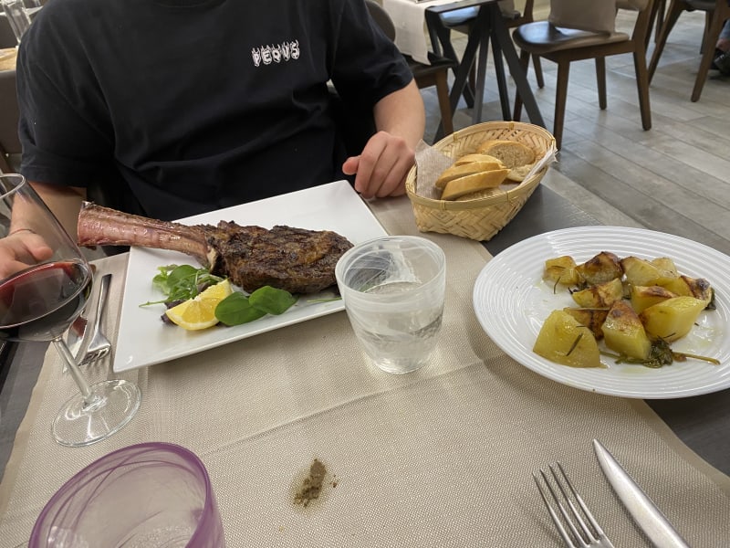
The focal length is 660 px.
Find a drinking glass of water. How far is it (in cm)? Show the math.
Position in the image: (395, 298)
Opposite edges: (388, 236), (402, 371)
Apparent size = √((402 − 388)² + (371 − 236)²) = 136 px
Real size ≈ 11.0 cm
Distance = focal length × real size ÷ apparent size = 660 × 11.0 ÷ 136 = 53.4 cm
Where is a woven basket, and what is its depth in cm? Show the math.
Position in the image: (484, 207)
Opposite edges: (422, 231), (540, 127)
Apparent size = √((540 − 422)² + (231 − 127)²) = 157 px
Real size ≈ 16.2 cm
Distance = focal length × real size ÷ apparent size = 660 × 16.2 ÷ 157 = 68.1 cm
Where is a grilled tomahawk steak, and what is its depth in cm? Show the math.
Position in the image: (226, 247)
Opposite edges: (78, 222), (336, 263)
Apparent size = √((336 − 78)² + (263 − 222)²) = 261 px
Real size ≈ 26.4 cm
Distance = focal length × real size ÷ apparent size = 660 × 26.4 ÷ 261 = 66.8 cm
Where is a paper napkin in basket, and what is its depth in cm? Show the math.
Position in the image: (443, 161)
Opposite edges: (417, 172), (556, 159)
Apparent size = √((556 − 417)² + (172 − 159)²) = 140 px
Real size ≈ 15.8 cm
Distance = focal length × real size ÷ apparent size = 660 × 15.8 ÷ 140 = 74.5 cm
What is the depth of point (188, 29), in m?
0.842
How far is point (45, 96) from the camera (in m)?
0.830
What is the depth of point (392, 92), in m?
0.968
